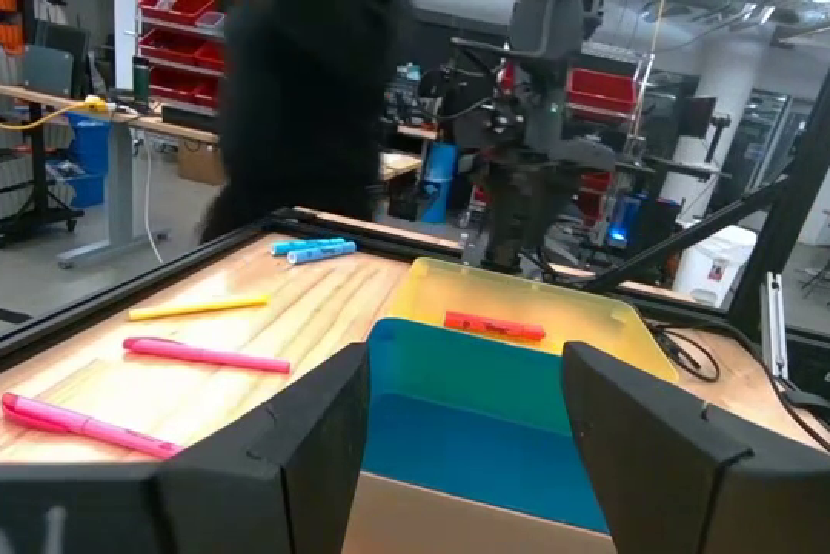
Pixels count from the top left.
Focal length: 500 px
- the pink marker at <29, 413> lateral displacement from the gripper axis (millimetres; positive means right): -267
- forward gap from the fingertips along the gripper's axis to the pink marker at <29, 413> (millimetres): 173
- Tool tip up/down in camera frame to the pink marker at <29, 413>: down
